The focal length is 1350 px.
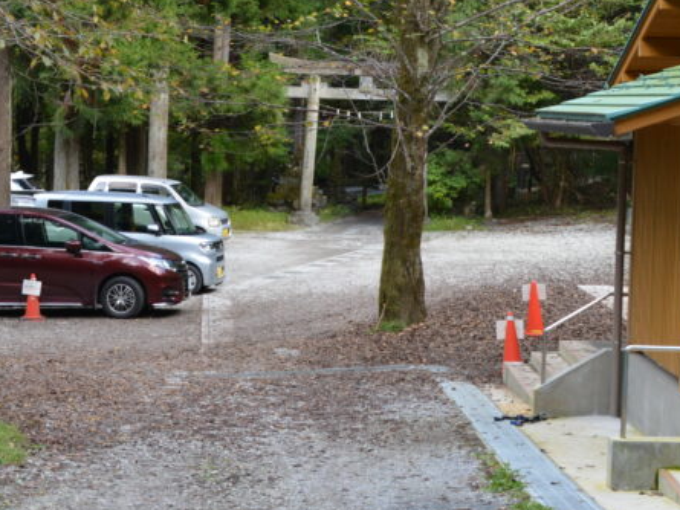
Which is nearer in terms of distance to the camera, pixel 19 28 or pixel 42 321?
pixel 19 28

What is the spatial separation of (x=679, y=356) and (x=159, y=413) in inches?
191

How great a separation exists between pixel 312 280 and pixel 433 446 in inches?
588

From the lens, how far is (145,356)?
17290mm

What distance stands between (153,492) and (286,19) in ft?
80.0

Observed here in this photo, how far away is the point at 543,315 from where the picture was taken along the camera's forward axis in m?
20.1

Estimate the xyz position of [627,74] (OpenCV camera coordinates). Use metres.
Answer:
(3.10, -1.96, 14.66)

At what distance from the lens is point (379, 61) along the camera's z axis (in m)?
18.7

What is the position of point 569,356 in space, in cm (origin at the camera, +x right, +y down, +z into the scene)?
(238, 105, 1420)

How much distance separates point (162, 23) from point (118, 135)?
1039 inches

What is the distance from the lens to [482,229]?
3736cm

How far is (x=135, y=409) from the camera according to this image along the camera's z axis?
13193 mm

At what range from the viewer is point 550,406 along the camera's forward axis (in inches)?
506

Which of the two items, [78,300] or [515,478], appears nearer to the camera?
[515,478]

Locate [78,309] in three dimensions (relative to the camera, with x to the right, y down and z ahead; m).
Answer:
(-4.30, 0.89, 22.12)

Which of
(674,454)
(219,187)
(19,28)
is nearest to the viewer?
(674,454)

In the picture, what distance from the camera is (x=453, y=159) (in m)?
40.3

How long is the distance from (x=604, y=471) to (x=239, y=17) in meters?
25.4

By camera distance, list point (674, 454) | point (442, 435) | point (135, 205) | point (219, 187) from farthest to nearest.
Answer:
1. point (219, 187)
2. point (135, 205)
3. point (442, 435)
4. point (674, 454)

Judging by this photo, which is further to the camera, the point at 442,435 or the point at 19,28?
the point at 19,28

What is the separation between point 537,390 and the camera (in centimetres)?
1283

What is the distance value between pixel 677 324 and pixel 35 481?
556cm

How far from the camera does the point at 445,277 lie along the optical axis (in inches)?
1007
